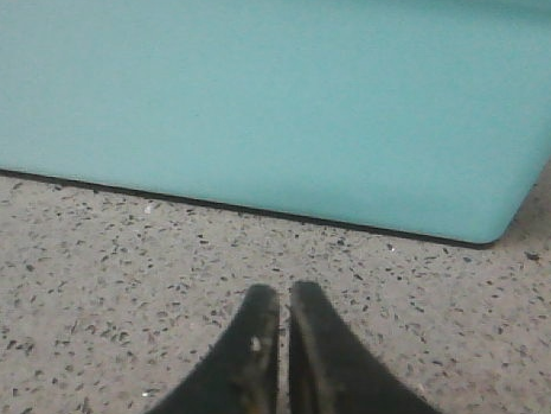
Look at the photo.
the camera and the surface at (71, 349) more than 8 cm apart?
A) No
B) Yes
B)

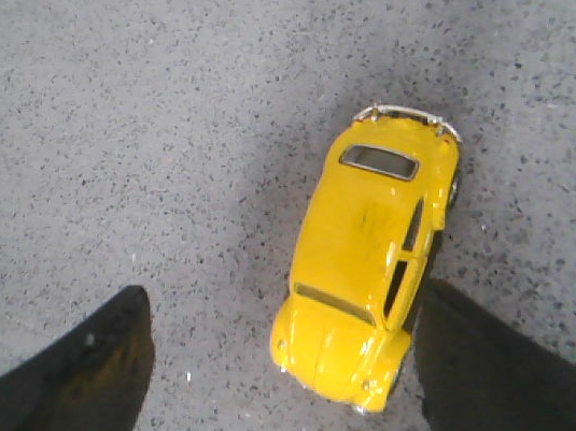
the camera and the surface at (86, 235) more than 10 cm apart?
A) Yes
B) No
A)

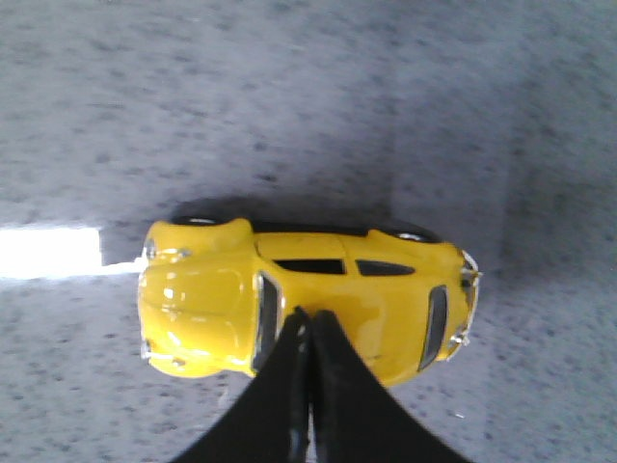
the camera and the surface at (592, 191) more than 25 cm apart?
A) Yes
B) No
B)

